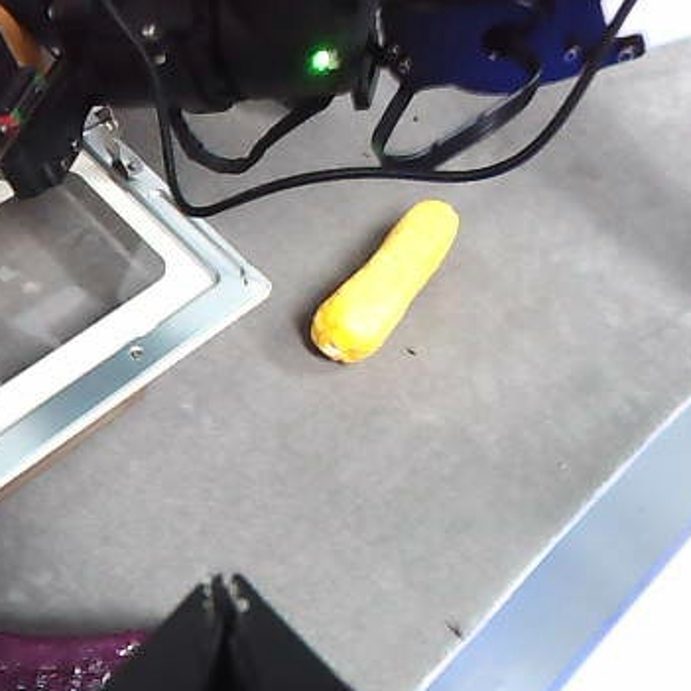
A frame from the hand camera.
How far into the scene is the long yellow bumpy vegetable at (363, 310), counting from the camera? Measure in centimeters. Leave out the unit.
49.1
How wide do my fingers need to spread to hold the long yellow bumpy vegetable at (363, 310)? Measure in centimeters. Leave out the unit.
3.2
